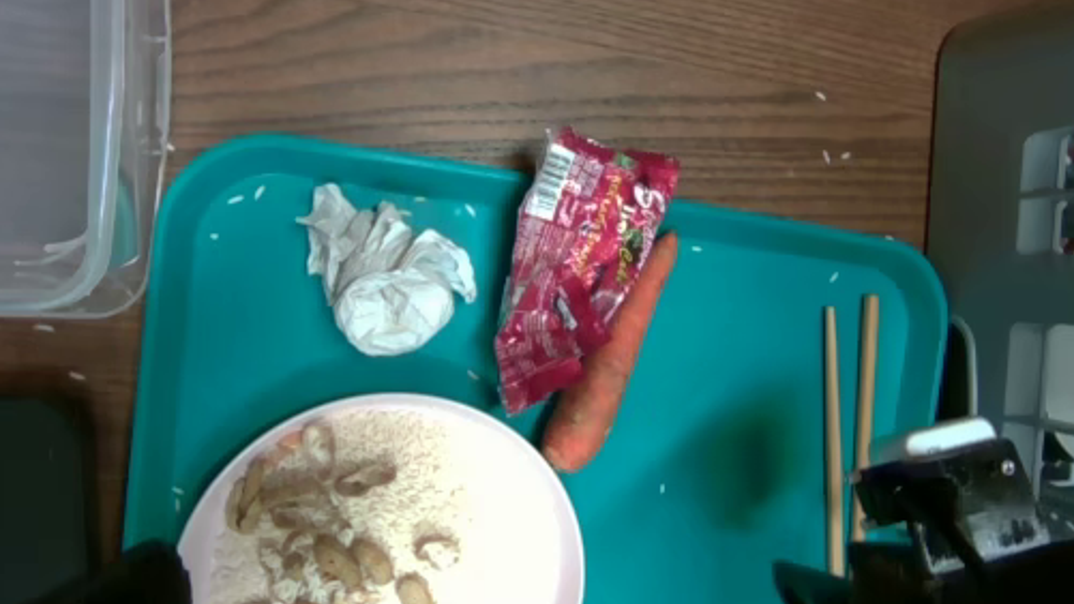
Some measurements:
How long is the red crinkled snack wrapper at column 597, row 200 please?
12.8 cm end to end.
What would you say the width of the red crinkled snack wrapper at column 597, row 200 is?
5.7 cm wide.
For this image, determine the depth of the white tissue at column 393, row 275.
Around 29.8 cm.
